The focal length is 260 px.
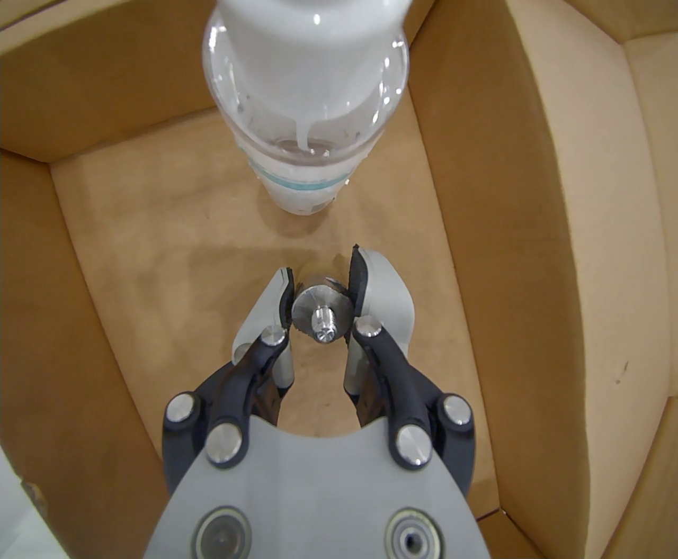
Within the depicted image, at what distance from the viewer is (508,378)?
5.32 inches

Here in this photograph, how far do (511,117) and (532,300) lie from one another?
0.077 meters

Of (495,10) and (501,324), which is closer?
(495,10)

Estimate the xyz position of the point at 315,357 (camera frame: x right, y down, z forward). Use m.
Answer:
(-0.009, 0.052, 0.148)

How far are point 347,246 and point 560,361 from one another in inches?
4.46

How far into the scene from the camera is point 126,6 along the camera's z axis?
6.9 cm

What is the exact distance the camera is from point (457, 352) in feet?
0.517

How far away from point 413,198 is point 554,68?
80 millimetres

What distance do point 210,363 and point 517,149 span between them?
180mm

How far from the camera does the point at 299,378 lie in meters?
0.148

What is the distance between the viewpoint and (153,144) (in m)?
0.130

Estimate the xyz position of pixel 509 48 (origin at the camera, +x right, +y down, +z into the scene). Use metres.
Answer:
(0.064, -0.079, 0.082)

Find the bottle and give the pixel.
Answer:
(308, 106)

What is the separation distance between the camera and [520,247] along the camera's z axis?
0.106m

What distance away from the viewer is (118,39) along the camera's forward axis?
7.9cm

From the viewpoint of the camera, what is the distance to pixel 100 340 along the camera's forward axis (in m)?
0.131

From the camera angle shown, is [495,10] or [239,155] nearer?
[495,10]

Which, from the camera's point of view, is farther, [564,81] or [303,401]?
[303,401]
